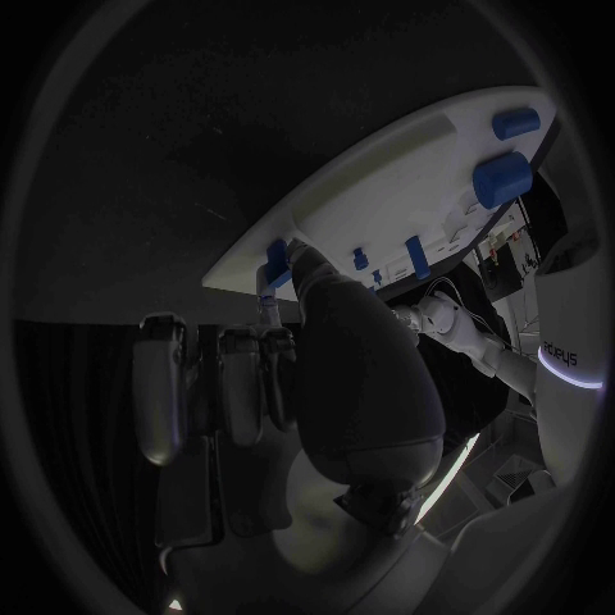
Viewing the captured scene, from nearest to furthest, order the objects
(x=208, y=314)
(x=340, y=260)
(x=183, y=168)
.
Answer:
(x=183, y=168) < (x=340, y=260) < (x=208, y=314)

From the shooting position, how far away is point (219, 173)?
0.251ft

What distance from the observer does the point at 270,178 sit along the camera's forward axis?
0.090 m

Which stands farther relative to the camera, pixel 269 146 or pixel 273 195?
pixel 273 195

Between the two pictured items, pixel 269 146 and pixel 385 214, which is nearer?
pixel 269 146

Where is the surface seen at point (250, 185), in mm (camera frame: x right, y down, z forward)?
(-32, -59, 90)

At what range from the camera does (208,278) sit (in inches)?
5.89

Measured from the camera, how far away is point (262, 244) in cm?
13.1

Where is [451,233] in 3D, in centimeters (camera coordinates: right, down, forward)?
(19.2, -7.7, 16.5)

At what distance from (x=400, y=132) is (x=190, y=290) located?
213mm

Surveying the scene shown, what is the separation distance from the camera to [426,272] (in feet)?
0.503

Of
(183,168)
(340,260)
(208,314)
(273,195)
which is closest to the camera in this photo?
(183,168)

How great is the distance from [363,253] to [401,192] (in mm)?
73

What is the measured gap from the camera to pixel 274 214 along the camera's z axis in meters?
0.108

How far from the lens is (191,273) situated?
0.465ft

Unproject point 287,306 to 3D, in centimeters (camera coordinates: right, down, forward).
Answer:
(-3.1, -0.1, 33.3)

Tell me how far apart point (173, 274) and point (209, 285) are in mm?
38

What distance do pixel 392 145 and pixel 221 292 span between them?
20.3cm

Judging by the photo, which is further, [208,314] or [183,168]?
[208,314]

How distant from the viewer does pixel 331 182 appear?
88 mm

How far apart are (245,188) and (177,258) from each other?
78mm

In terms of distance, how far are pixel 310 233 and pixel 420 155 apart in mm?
80

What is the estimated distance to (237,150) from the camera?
0.228 ft
